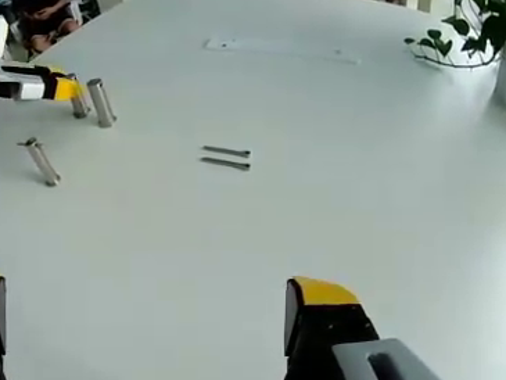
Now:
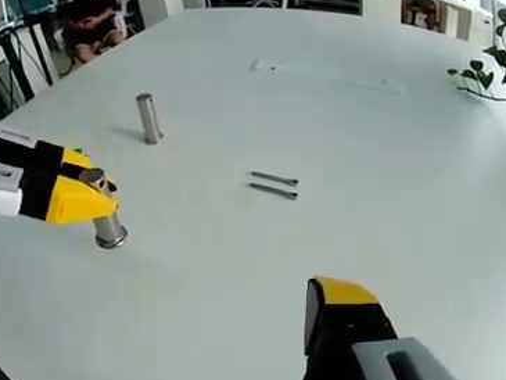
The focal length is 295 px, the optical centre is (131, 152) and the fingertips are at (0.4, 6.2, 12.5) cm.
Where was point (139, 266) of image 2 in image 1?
[100, 249]
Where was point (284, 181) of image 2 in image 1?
[236, 153]
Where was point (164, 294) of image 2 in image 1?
[126, 274]
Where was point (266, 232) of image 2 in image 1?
[221, 205]
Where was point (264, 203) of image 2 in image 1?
[217, 177]
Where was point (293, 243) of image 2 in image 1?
[248, 215]
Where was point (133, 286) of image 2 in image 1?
[96, 268]
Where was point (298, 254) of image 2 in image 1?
[255, 228]
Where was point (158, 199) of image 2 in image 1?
[113, 180]
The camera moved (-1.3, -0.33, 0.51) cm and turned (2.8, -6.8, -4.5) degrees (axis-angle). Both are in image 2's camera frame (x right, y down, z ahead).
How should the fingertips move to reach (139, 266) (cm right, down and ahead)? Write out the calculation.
In image 1: (100, 249)
Lens distortion: too large to triangulate
Depth by eye: about 24.2 cm
Right of the camera: about 0.7 cm
Down from the camera: about 10.0 cm
From the fingertips = (right, down, depth) - fingertips = (0.7, 10.0, 24.2) - (0.4, 6.2, 12.5) = (0.3, 3.8, 11.7) cm
Between the fingers? no
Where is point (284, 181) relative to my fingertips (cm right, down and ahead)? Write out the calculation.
In image 1: (236, 153)
Lens distortion: too large to triangulate
Depth by eye: about 27.3 cm
Right of the camera: about 15.6 cm
Down from the camera: about 3.0 cm
From the fingertips = (right, down, depth) - fingertips = (15.6, 3.0, 27.3) - (0.4, 6.2, 12.5) = (15.2, -3.2, 14.8) cm
Between the fingers? no
